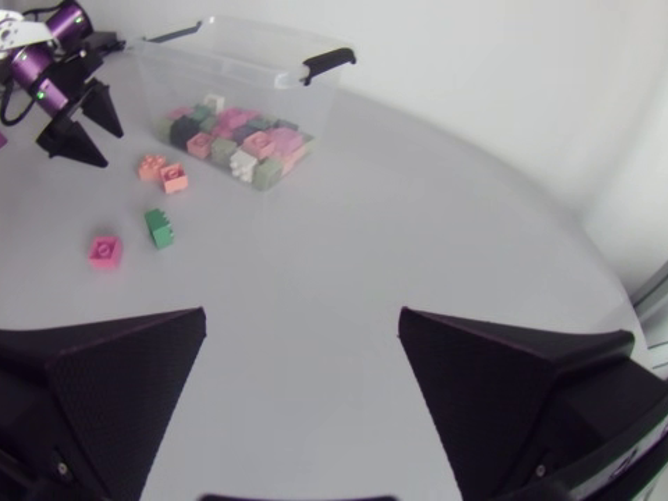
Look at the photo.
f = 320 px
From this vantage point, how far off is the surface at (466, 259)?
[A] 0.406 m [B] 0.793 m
A
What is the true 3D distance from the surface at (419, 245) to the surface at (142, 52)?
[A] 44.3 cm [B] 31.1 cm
A
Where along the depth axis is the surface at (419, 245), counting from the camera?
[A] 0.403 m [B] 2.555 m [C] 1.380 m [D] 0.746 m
A
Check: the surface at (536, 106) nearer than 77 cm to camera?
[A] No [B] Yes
B
